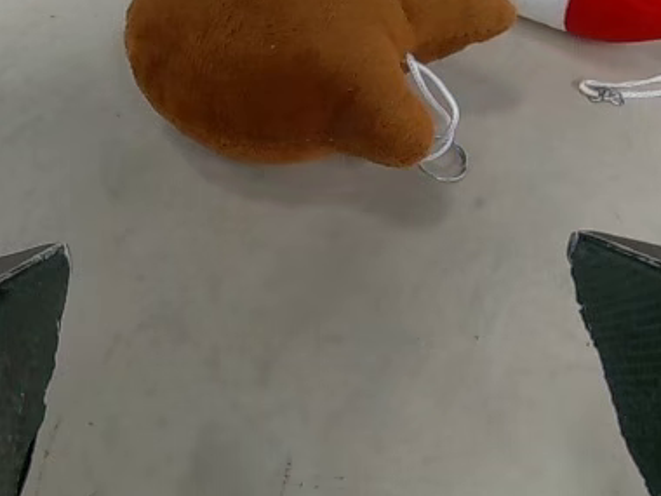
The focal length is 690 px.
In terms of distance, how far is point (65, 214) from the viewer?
0.558ft

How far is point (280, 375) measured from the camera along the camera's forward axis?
6.22 inches

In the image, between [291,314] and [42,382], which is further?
[291,314]

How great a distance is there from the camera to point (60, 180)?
0.175m

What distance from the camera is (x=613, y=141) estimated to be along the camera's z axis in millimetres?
205

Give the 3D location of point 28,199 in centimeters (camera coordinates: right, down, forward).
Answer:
(-7.8, -1.2, 17.1)

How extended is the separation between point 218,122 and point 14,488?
0.394 ft

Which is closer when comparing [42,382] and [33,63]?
[42,382]

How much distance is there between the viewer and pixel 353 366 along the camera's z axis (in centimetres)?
16.1

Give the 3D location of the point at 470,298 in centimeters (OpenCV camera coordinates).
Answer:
(3.4, 1.2, 17.4)

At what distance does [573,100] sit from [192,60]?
0.115m

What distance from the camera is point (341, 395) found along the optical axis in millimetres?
157

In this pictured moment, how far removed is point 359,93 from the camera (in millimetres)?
174

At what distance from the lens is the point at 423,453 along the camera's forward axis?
0.503 ft

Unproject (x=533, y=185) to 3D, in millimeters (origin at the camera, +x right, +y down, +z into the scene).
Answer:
(55, -17, 193)

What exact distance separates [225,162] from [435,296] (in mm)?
65

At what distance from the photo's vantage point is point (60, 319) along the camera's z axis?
0.095 m

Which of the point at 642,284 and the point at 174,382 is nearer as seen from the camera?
the point at 642,284

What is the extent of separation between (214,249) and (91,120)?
5.4 cm

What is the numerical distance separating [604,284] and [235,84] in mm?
109

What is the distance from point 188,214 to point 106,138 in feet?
0.112
